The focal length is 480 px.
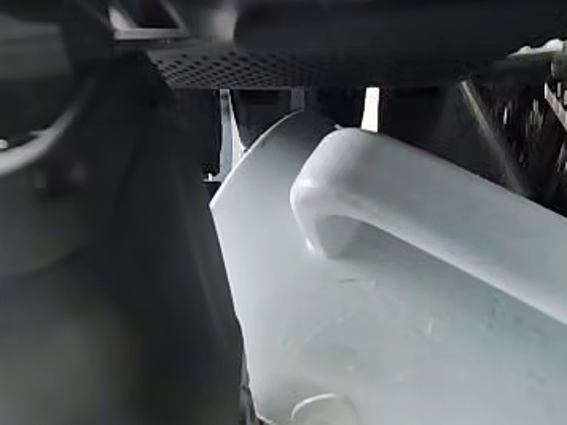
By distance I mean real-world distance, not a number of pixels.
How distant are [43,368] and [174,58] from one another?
0.147 ft

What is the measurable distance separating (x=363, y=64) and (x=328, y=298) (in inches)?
1.78

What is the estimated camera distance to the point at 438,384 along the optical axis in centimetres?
8.7

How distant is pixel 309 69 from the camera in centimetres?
7.4

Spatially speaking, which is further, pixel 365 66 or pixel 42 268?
pixel 365 66

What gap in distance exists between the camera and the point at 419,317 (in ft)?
0.292

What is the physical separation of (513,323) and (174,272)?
0.062 metres

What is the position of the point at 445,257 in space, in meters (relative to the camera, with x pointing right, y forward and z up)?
(0.029, 0.084, -0.008)

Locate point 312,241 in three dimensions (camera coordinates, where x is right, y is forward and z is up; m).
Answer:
(0.006, 0.094, -0.006)

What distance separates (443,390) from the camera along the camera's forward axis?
87mm

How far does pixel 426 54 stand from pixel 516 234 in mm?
39

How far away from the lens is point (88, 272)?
52 millimetres

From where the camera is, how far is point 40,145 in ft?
0.153

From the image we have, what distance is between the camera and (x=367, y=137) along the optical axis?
0.304ft

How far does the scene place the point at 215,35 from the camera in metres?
0.061

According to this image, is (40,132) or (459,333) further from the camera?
(459,333)

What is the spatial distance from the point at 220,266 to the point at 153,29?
31mm

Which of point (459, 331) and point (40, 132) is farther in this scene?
point (459, 331)

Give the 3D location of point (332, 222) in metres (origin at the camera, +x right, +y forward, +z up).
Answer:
(0.009, 0.090, -0.002)

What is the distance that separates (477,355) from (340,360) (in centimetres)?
2.5

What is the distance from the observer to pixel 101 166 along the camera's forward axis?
0.164ft
